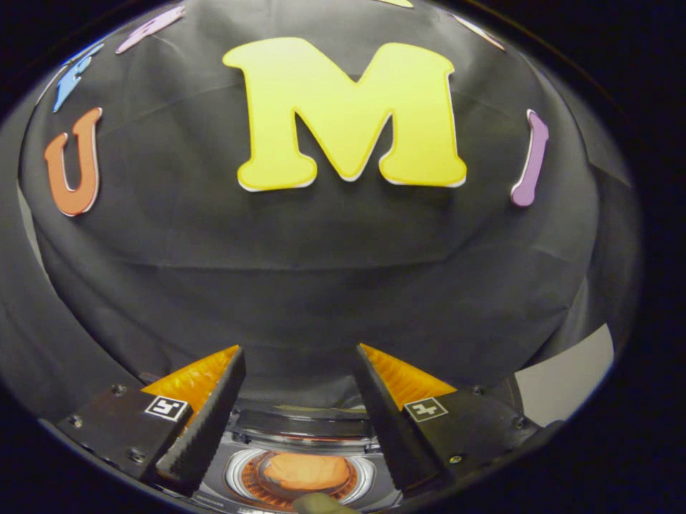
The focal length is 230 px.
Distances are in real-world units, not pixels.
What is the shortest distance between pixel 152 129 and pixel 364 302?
583 millimetres

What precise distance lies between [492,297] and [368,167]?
531 millimetres

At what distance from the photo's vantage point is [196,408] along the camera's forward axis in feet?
0.20

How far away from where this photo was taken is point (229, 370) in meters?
0.10

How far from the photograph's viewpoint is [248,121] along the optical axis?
0.868 feet

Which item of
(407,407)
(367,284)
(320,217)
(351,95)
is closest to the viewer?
(407,407)

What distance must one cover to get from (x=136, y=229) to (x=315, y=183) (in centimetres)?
38.3

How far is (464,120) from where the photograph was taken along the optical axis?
28.7cm

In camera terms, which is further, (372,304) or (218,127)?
(372,304)

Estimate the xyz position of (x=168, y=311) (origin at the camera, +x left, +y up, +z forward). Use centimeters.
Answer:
(44.8, -16.8, 45.9)

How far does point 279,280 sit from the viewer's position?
1.427 ft

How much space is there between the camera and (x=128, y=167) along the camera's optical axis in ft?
0.83

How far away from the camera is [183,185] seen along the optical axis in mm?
302

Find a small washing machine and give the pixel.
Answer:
[298, 475]

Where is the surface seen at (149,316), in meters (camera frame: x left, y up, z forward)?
(0.546, -0.202, 0.465)

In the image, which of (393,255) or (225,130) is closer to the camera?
(225,130)

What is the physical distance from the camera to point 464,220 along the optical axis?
0.40 m

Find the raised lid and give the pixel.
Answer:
[301, 422]

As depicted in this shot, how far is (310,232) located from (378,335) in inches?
14.24
